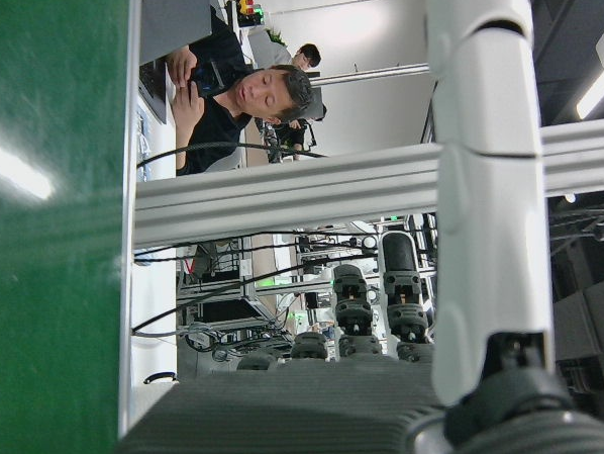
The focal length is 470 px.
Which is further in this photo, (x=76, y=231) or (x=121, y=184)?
(x=121, y=184)

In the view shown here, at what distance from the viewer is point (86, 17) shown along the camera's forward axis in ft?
0.928

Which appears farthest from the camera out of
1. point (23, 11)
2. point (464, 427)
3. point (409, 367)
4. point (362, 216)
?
point (362, 216)

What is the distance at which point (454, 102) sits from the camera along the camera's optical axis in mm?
111

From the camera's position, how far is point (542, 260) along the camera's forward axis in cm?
9.7

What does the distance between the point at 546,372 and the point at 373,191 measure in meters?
0.364

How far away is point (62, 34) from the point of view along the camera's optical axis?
25.2 cm

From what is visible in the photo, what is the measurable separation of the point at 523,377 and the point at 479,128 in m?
0.053

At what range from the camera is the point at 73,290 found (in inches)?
9.17

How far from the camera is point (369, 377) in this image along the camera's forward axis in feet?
0.399

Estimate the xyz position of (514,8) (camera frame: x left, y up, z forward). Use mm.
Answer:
(-54, 55, 119)

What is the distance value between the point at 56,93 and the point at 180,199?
0.226 m

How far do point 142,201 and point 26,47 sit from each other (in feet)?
0.835

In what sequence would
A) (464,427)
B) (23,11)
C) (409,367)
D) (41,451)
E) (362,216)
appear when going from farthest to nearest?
(362,216)
(23,11)
(41,451)
(409,367)
(464,427)

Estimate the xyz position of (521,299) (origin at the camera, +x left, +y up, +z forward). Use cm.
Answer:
(-4.5, -1.5, 9.4)

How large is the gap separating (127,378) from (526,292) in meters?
0.250

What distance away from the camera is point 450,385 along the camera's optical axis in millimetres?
100

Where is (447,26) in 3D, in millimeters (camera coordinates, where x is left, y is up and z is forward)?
(-37, 50, 118)

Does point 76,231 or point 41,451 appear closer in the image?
point 41,451

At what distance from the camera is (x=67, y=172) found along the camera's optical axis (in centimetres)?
24.2

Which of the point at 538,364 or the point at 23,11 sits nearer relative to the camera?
the point at 538,364

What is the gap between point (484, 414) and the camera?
90 millimetres

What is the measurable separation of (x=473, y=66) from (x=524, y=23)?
1.9 centimetres
